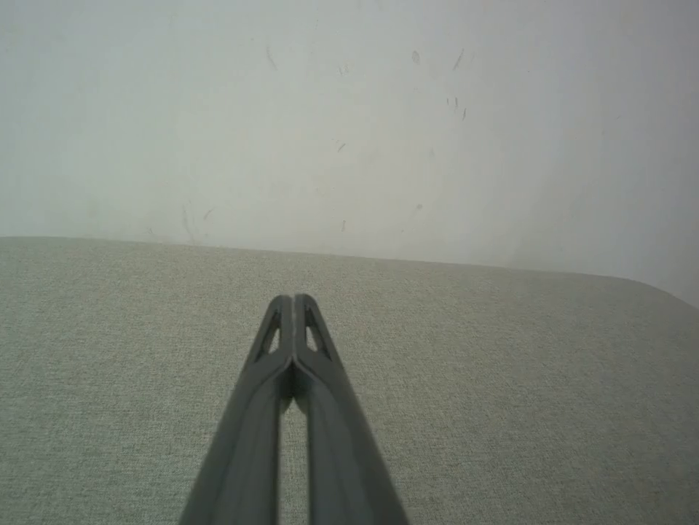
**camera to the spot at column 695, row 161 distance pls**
Roughly 26.3 inches

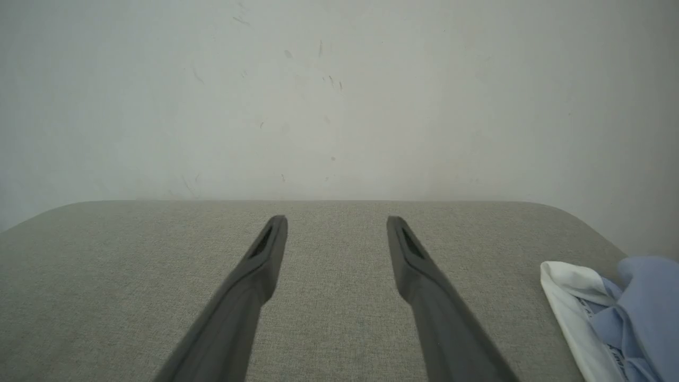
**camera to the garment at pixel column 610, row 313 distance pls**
Roughly 8.4 inches

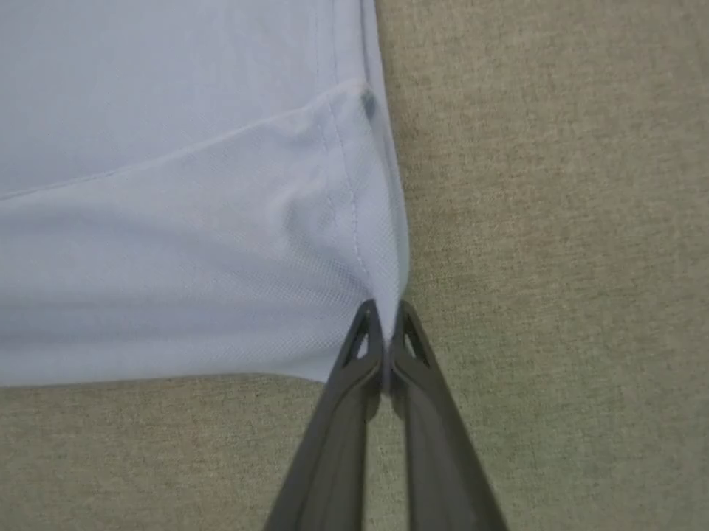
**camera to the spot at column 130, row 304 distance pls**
Roughly 5.6 inches

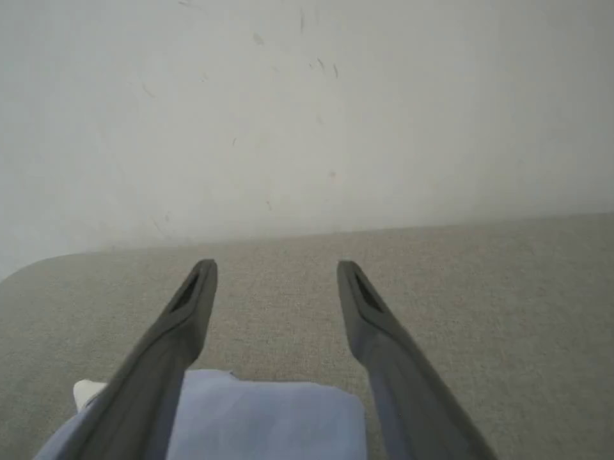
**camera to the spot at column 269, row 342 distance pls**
Roughly 11.3 inches

